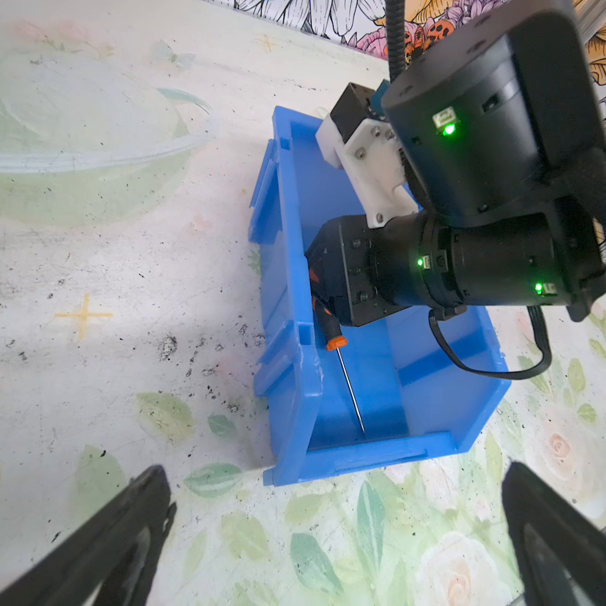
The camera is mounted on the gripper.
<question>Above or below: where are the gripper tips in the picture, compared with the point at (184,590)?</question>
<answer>above</answer>
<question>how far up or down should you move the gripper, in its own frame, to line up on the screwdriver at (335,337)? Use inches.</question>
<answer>down by 1.9 inches</answer>
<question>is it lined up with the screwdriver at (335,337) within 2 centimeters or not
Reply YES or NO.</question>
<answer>NO</answer>
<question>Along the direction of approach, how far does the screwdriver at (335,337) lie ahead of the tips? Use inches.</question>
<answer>5.6 inches</answer>
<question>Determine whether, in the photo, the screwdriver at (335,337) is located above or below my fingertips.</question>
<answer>above</answer>
